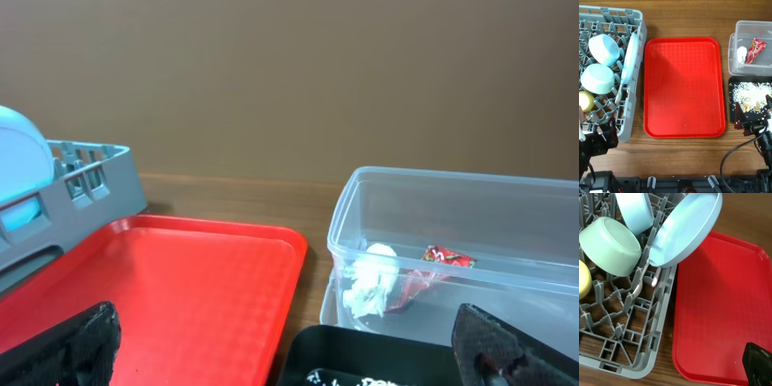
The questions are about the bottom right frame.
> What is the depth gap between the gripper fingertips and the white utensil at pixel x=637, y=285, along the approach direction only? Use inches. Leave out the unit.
9.4
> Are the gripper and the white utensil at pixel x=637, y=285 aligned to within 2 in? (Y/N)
N
